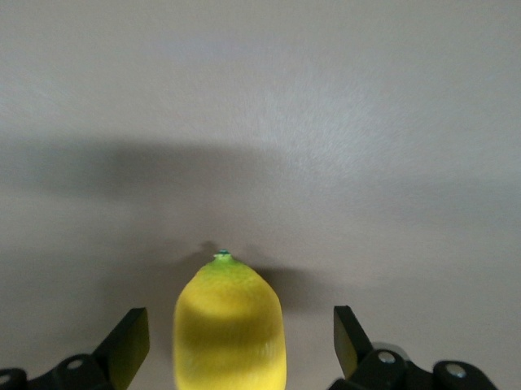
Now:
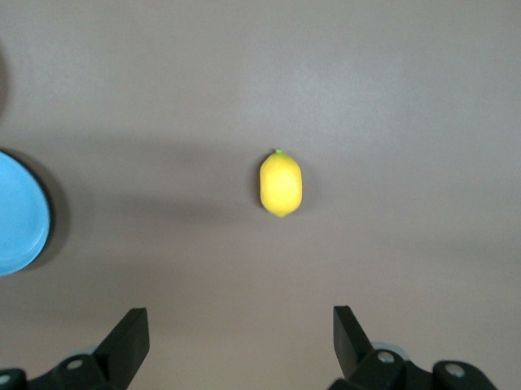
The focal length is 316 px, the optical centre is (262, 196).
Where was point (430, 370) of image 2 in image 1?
on the gripper
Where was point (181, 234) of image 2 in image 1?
out of view
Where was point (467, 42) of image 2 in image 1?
out of view
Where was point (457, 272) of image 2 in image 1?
out of view
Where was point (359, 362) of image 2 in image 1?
on the gripper
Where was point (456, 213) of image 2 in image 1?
out of view
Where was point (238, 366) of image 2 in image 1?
out of view
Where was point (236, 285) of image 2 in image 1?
out of view
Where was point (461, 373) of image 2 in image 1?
on the gripper
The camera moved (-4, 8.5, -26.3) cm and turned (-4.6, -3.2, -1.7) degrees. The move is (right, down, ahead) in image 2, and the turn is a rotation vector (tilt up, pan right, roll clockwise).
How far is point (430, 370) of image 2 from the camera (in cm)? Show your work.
Same point in image 1: it moves with the camera, so can't triangulate
Depth ≈ 52.5 cm
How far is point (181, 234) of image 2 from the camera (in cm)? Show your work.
Same point in image 1: out of view, so can't triangulate
Depth ≈ 48.5 cm
